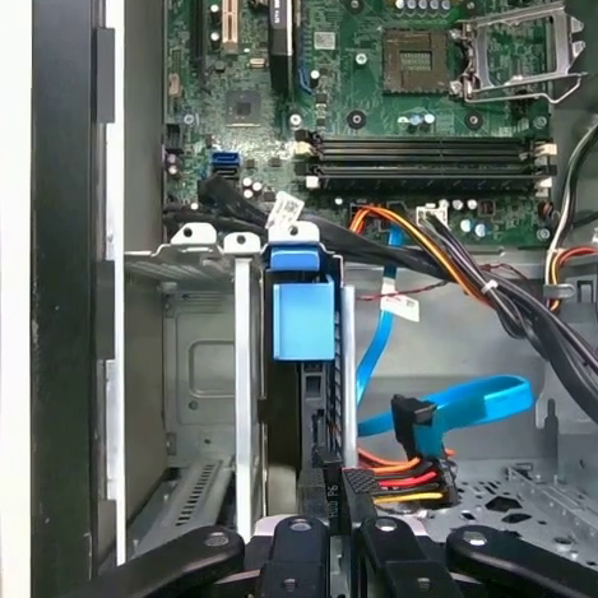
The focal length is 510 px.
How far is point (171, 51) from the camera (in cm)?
31.7
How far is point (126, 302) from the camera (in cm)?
24.4
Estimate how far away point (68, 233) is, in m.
0.156
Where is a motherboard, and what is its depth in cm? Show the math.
Position in the image: (318, 93)
Edges: (166, 117), (548, 117)
Apparent size = 548 - 166 = 382 px
Real size ≈ 24.3 cm
Distance from the camera = focal length * real size / apparent size = 510 * 24.3 / 382 = 32.4 cm
